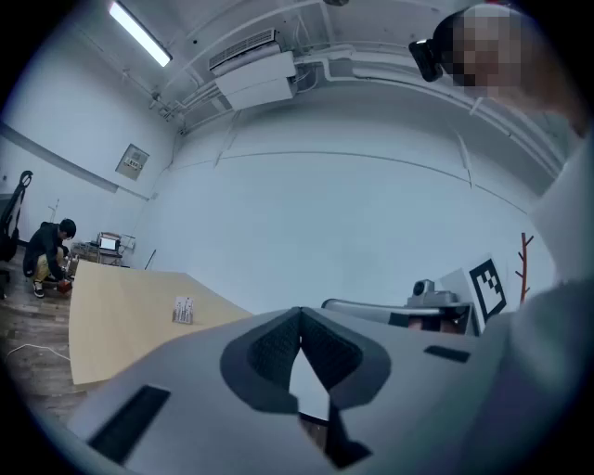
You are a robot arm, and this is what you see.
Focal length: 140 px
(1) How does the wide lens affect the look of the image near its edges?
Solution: Curved distortion with dark corners
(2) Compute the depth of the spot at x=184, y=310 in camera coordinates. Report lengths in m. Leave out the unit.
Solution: 0.531
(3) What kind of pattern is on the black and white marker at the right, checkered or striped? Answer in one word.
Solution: Checkered
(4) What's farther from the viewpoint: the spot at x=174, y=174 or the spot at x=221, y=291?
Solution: spot at x=174, y=174
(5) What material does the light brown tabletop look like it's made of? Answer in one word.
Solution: Wood
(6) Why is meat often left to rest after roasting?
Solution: Resting lets the juices settle back through the meat so it stays moist when cut.
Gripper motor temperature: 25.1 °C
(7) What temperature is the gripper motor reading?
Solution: The gripper motor is reading 25.1 °C.
